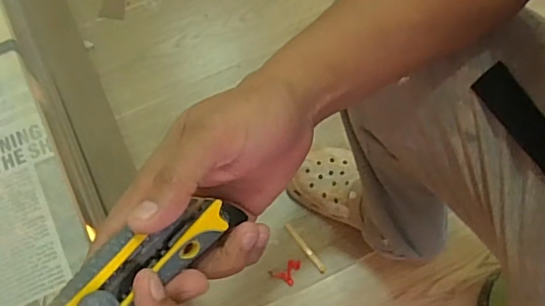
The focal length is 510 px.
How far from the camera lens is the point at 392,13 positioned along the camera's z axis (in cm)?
33.6

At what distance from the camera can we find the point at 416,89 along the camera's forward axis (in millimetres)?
432

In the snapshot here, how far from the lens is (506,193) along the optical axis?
1.417ft

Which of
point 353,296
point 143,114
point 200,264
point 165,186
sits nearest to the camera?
point 165,186

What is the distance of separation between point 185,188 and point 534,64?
32.3 centimetres

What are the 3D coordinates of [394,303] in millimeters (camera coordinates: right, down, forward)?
(192, 235, 805)

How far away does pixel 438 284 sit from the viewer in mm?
811

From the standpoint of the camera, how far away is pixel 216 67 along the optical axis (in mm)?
929

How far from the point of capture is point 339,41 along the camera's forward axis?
1.076 ft

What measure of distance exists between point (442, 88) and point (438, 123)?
0.109ft

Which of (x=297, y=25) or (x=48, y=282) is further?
(x=297, y=25)

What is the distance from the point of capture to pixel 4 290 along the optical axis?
362 mm

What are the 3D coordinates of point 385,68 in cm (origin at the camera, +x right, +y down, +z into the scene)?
(7.7, -5.8, 35.0)

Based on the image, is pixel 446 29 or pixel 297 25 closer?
pixel 446 29

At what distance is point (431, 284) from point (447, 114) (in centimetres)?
45.7

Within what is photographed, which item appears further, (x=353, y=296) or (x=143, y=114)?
(x=143, y=114)

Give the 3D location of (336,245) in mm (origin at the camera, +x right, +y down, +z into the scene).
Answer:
(104, 150, 837)

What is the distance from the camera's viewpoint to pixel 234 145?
0.893ft

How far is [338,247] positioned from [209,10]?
19.57 inches

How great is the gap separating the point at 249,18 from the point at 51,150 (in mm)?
633

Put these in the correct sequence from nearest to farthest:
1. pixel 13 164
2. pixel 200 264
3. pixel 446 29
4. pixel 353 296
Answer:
pixel 200 264, pixel 446 29, pixel 13 164, pixel 353 296

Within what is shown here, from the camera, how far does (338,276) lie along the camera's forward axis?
0.82m
